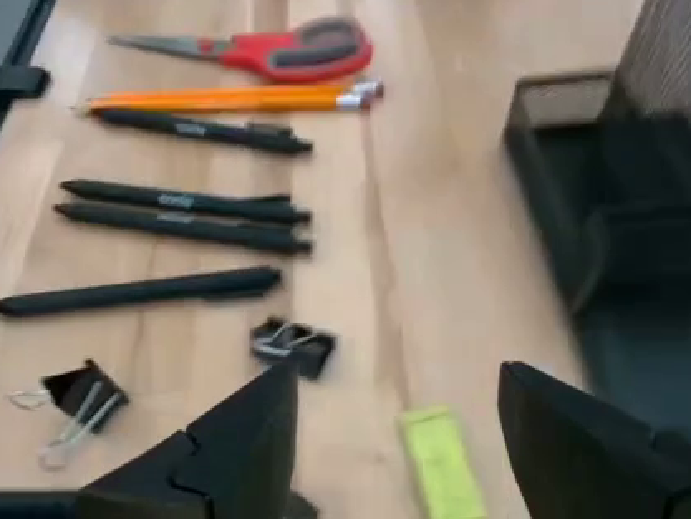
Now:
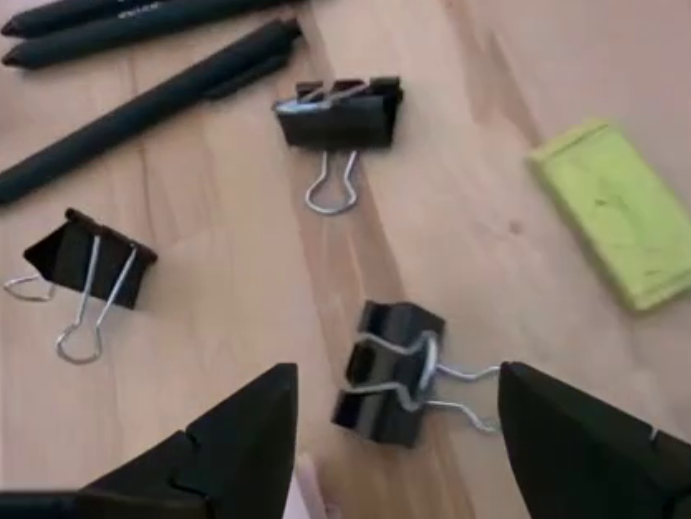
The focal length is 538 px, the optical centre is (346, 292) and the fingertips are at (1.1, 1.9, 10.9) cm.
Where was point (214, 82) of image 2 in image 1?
[211, 289]
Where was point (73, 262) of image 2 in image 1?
[77, 396]
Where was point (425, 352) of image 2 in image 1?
out of view
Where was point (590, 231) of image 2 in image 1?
[421, 477]
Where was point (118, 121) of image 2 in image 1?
[128, 291]
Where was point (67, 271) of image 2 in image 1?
[71, 401]
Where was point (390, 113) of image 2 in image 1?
[323, 358]
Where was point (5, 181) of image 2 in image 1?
[23, 302]
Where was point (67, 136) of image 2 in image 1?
[85, 288]
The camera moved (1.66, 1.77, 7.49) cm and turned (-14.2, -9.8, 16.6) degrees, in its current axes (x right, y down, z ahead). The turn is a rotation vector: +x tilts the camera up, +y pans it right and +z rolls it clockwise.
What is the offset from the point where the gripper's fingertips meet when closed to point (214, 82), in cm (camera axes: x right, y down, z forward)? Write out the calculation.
In image 1: (211, 289)
Lens distortion: small
Without the rotation = (211, 289) rotated by (14.2, 9.8, -16.6) degrees = (288, 182)
Disparity in y = 182 - 82 = 100 px
Pixels from centre = 182 - 292 = -110 px
Depth = (focal length * move down - pixels from centre * move ahead) / disparity = (538 * 1.77 - (-110) * 7.49) / 100 = (952.26 - (-823.9)) / 100 = 1776.16 / 100 = 17.8 cm
Right of the camera = (x - centre x) * depth / focal length = (214 - 346) * 17.8 / 538 = -4.4 cm
Down from the camera = (y - centre y) * depth / focal length = (82 - 292) * 17.8 / 538 = -6.9 cm
From the fingertips = (right, down, depth) - fingertips = (-4.4, -6.9, 17.8) - (1.1, 1.9, 10.9) = (-5.5, -8.8, 6.9) cm
If I closed now, would that point be between the fingertips? no
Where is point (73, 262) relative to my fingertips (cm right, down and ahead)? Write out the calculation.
In image 1: (77, 396)
Lens distortion: small
Without the rotation = (77, 396) rotated by (14.2, 9.8, -16.6) degrees = (207, 314)
Disparity in x = 207 - 73 = 134 px
Pixels from centre = 207 - 346 = -139 px
Depth = (focal length * move right - pixels from centre * move ahead) / disparity = (538 * 1.66 - (-139) * 7.49) / 134 = (893.08 - (-1041.11)) / 134 = 1934.19 / 134 = 14.4 cm
Right of the camera = (x - centre x) * depth / focal length = (73 - 346) * 14.4 / 538 = -7.3 cm
Down from the camera = (y - centre y) * depth / focal length = (262 - 292) * 14.4 / 538 = -0.8 cm
From the fingertips = (right, down, depth) - fingertips = (-7.3, -0.8, 14.4) - (1.1, 1.9, 10.9) = (-8.4, -2.7, 3.5) cm
If I closed now, would that point be between the fingertips? no
